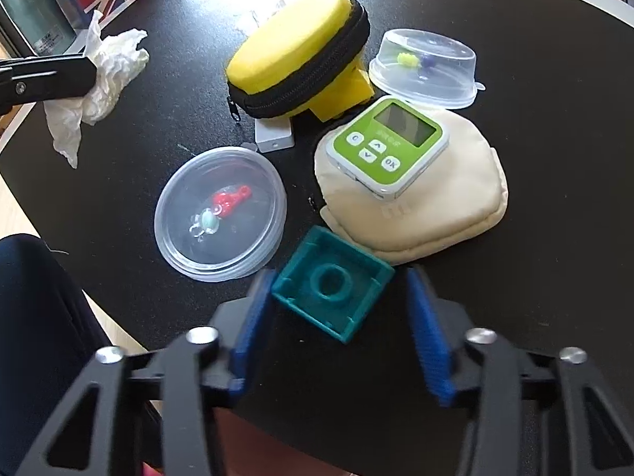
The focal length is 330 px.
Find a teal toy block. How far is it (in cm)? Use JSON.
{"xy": [333, 287], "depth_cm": 11.5}
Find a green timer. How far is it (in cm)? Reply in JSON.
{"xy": [388, 147], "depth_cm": 13.4}
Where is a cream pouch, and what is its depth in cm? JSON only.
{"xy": [419, 216], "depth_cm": 12.3}
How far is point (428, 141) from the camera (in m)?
0.134
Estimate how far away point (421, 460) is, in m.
0.093
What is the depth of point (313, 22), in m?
0.126
